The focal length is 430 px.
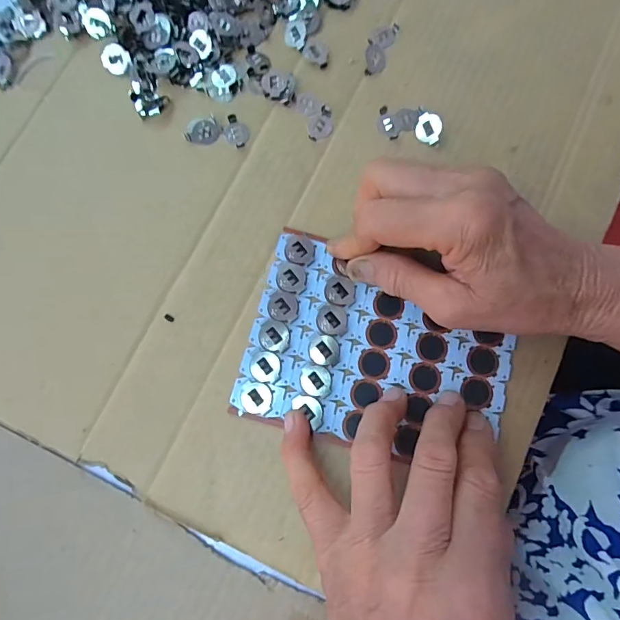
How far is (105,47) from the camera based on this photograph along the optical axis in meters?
0.29

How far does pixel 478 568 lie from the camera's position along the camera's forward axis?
0.546 ft

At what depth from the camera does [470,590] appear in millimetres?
162

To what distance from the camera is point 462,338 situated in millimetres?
249

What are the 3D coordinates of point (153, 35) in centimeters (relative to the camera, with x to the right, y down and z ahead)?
(-10.5, -18.3, 28.5)

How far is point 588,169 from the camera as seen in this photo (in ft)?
0.89

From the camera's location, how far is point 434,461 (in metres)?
0.19

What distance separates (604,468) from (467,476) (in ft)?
0.33

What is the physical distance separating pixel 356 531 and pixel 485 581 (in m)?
0.05

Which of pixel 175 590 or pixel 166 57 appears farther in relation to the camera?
pixel 166 57

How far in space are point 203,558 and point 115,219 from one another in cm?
20.4

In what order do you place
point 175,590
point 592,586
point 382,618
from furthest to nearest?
point 175,590 → point 592,586 → point 382,618

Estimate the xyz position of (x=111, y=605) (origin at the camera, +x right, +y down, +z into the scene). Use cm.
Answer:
(-10.2, 15.2, 22.2)

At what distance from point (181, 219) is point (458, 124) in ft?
0.62

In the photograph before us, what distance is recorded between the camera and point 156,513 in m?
0.23

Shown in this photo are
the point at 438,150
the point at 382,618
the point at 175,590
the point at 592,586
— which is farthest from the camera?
the point at 438,150

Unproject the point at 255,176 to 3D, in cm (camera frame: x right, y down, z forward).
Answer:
(-3.5, -8.6, 27.5)

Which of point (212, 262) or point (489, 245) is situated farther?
point (212, 262)

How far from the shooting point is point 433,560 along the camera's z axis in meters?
0.17

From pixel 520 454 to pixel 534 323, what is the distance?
3.10 inches

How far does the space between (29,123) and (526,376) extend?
1.162 ft

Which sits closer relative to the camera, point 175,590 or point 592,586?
point 592,586

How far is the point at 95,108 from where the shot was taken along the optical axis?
0.28 metres
